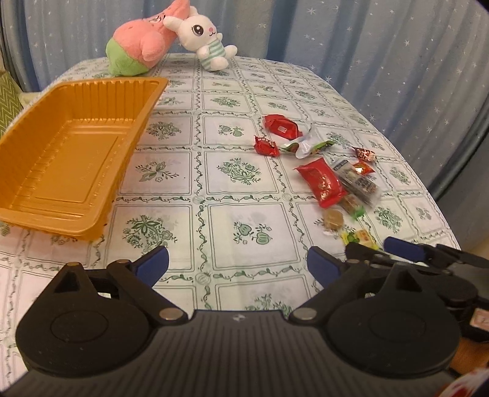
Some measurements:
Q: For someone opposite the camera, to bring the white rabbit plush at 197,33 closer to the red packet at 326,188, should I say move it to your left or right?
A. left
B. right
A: A
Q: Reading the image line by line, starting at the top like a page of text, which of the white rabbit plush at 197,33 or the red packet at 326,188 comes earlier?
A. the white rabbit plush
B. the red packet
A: A
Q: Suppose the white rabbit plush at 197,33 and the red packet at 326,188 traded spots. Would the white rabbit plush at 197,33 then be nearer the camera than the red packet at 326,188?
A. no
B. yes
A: B
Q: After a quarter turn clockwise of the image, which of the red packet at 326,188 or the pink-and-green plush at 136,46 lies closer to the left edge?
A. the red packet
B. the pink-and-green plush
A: A
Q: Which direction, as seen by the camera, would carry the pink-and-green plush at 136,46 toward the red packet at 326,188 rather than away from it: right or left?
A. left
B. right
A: B
